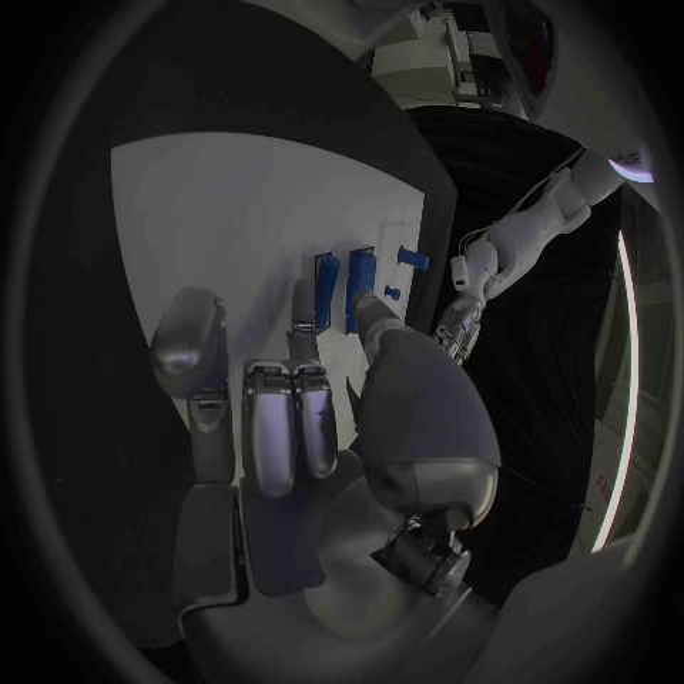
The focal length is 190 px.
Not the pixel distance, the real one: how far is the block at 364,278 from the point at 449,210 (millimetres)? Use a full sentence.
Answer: The distance of the block at 364,278 from the point at 449,210 is about 537 millimetres.
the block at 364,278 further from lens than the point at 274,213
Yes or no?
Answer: Yes.
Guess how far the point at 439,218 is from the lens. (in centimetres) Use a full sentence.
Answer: From where the picture was taken, the point at 439,218 is about 42 centimetres away.
